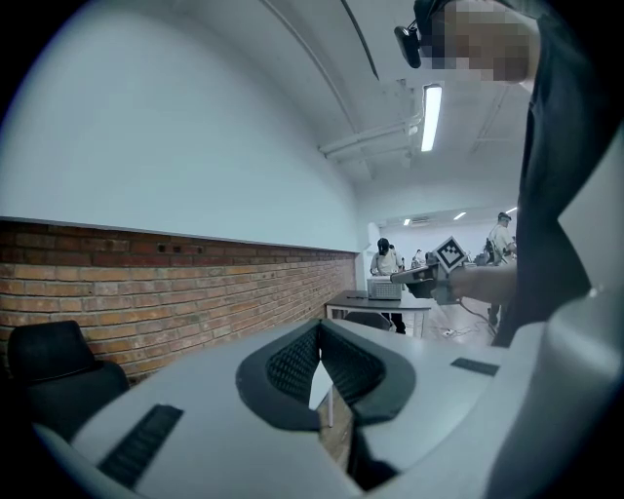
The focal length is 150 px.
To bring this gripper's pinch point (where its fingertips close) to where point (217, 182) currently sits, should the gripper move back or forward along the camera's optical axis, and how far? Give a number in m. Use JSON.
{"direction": "forward", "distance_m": 0.522}

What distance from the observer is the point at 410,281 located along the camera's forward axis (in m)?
0.34

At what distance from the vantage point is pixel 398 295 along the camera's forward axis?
5.197 ft

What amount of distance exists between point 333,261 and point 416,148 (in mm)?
2486

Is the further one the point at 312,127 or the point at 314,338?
the point at 312,127

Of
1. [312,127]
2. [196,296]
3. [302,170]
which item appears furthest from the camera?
[312,127]

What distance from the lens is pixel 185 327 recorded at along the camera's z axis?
54.2 centimetres

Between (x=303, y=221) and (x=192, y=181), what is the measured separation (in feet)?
3.00

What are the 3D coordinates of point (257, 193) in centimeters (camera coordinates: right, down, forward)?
(-35.4, -35.5, 86.9)

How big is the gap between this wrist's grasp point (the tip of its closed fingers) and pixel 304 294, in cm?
142.2

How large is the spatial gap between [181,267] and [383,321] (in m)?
1.50

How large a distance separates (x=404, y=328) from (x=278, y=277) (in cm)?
207.3

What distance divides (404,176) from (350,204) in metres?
1.48

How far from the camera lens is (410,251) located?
5.27m

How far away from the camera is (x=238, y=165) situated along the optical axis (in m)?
0.74

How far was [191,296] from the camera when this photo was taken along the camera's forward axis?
1.969 feet

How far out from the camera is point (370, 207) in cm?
317.5

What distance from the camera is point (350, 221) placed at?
2697 millimetres

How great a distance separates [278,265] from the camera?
1.18 metres

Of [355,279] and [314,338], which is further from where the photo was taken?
[355,279]

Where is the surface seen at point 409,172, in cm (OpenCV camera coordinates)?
(215.3, -171.7, 274.8)

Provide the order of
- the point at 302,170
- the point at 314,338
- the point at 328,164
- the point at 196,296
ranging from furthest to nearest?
1. the point at 328,164
2. the point at 302,170
3. the point at 196,296
4. the point at 314,338

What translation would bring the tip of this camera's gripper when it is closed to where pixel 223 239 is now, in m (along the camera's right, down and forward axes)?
(-0.473, -0.106, 0.582)

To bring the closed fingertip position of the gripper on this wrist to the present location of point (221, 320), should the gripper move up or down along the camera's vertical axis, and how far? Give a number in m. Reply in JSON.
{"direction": "down", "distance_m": 0.354}

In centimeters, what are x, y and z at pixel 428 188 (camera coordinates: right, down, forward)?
(245.6, -130.6, 256.3)

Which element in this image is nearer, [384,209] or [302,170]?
[302,170]

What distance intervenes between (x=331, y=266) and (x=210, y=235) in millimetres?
1678
